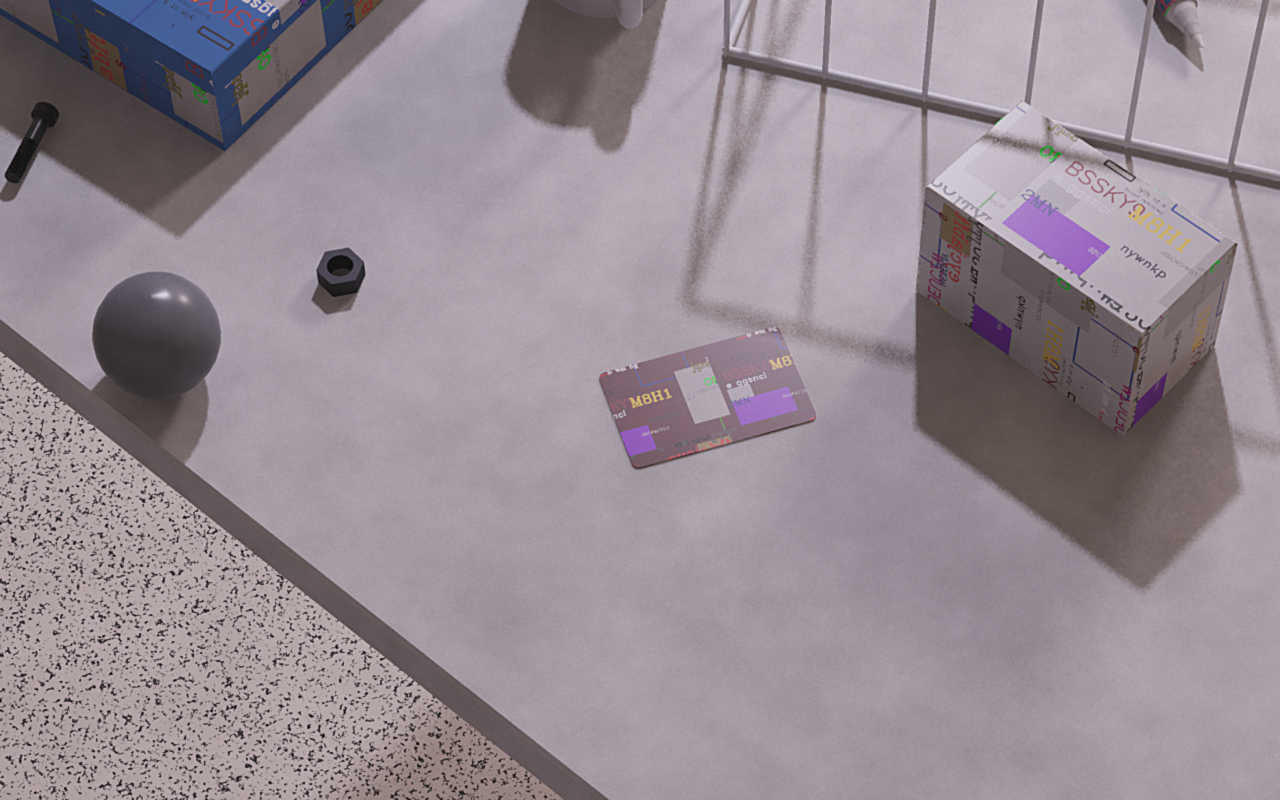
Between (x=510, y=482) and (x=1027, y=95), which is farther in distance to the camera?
(x=1027, y=95)

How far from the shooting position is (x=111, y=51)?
155.9cm

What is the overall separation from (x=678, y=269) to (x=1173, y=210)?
23.0 cm

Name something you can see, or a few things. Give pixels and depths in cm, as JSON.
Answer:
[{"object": "ball", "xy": [156, 335], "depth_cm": 143.3}, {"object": "box", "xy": [1073, 266], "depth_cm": 141.6}]

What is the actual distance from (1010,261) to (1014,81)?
17.2 cm

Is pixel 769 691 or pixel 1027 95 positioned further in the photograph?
pixel 1027 95

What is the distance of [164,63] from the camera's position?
5.028 feet

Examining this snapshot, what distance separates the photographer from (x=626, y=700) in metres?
1.385

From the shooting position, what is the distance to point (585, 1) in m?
1.594

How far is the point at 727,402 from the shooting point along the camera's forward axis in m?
1.470

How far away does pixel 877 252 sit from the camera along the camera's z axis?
4.982 feet

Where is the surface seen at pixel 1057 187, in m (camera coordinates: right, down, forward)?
(0.183, -0.093, 1.441)

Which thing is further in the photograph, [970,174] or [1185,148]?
[1185,148]

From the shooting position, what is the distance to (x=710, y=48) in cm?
159.0

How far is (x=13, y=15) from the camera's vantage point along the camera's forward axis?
1599 mm

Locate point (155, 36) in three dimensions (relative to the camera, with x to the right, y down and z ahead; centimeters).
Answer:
(-22.4, -16.8, 152.3)

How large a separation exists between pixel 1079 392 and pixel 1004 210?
0.091 metres

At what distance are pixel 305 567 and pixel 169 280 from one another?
5.55 inches
